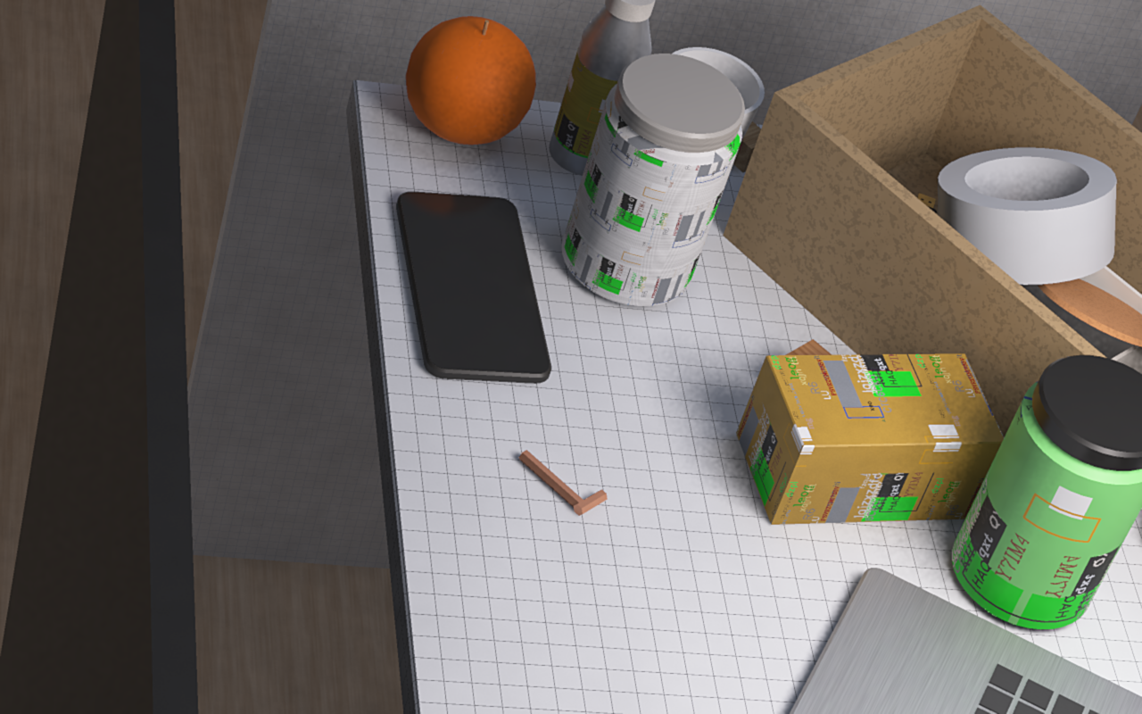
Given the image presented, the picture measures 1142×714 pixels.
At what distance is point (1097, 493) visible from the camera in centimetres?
163.2

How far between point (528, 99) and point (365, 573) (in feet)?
3.08

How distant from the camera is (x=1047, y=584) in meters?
1.68

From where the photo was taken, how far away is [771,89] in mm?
2390

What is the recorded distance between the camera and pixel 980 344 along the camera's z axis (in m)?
1.77

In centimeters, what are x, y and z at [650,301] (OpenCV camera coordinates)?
(4.9, -3.4, 182.8)

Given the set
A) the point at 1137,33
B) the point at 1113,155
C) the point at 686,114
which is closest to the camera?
the point at 686,114

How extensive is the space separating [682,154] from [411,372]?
0.20 meters

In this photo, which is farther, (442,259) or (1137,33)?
(1137,33)

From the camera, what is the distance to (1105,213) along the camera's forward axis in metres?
1.81

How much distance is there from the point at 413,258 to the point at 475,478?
0.575 ft

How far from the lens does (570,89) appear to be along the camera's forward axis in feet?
6.19

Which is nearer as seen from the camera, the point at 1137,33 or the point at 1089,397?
the point at 1089,397

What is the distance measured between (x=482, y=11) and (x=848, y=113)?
0.49 m

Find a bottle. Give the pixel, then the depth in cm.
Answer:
(598, 77), 186.3 cm

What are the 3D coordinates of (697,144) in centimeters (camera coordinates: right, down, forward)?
(7.4, -12.5, 174.6)

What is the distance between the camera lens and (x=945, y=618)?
1.69 metres

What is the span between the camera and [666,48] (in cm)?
234.8
